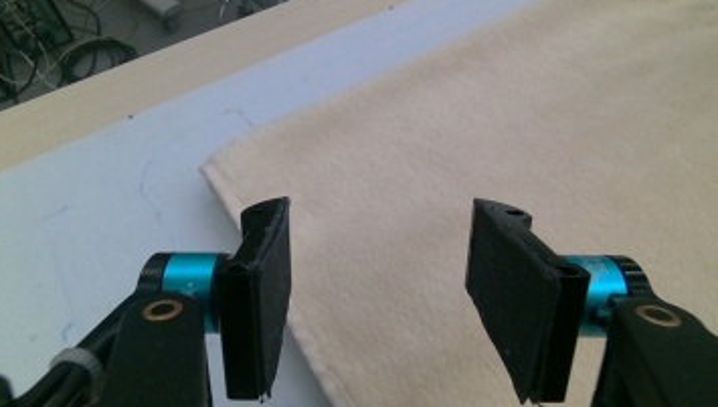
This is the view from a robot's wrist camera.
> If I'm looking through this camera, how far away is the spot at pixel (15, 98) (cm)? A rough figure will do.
approx. 120 cm
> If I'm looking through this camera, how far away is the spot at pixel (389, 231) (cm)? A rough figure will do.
approx. 22 cm
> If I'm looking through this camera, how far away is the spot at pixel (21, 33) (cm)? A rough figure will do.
approx. 123 cm
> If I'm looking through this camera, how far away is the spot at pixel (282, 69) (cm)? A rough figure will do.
approx. 29 cm
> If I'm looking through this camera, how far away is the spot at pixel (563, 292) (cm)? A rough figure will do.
approx. 7 cm
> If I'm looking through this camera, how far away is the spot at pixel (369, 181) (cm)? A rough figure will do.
approx. 24 cm
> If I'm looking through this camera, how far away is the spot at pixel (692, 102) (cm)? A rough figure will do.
approx. 27 cm
